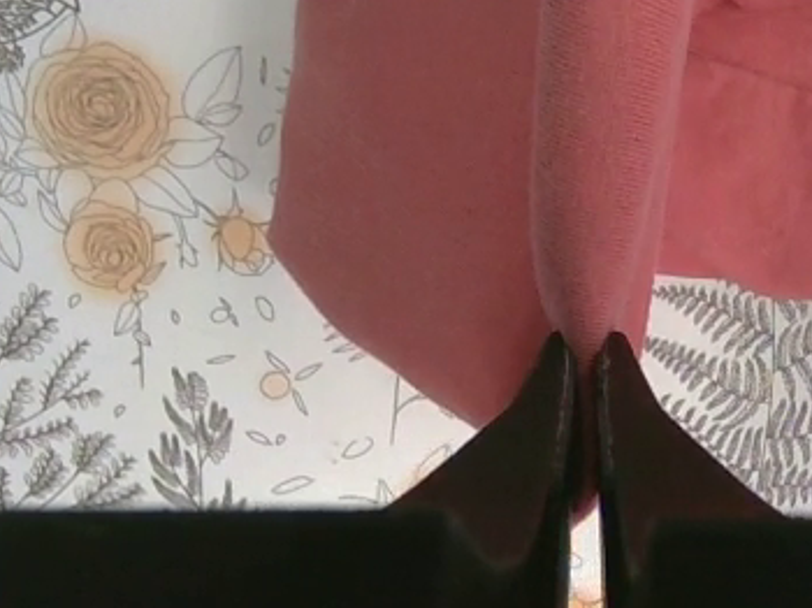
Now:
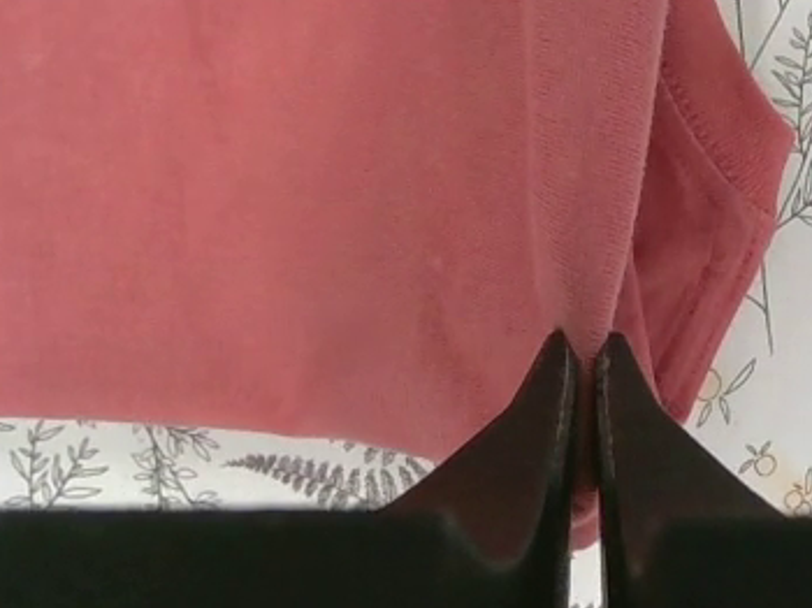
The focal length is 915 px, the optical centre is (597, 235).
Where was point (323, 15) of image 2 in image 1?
[805, 17]
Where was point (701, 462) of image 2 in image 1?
on the gripper
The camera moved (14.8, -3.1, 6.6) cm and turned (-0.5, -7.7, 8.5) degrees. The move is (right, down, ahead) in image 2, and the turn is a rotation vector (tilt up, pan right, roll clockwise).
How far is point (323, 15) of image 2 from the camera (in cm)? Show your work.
In image 1: (805, 17)
Lens distortion: small
With the camera's turn undone = (805, 17) rotated by (0.5, 7.7, -8.5) degrees = (902, -39)
Disparity in x = 902 − 323 = 579 px
Pixels from centre = 902 − 597 = 305 px
Depth = (focal length × move right − pixels from centre × move ahead) ÷ disparity = (915 × 14.8 − 305 × 6.6) ÷ 579 = (13542 − 2013) ÷ 579 = 11529 ÷ 579 = 19.9 cm
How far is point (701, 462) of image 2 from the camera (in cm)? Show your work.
In image 1: it moves with the camera, so can't triangulate
Depth ≈ 9.3 cm
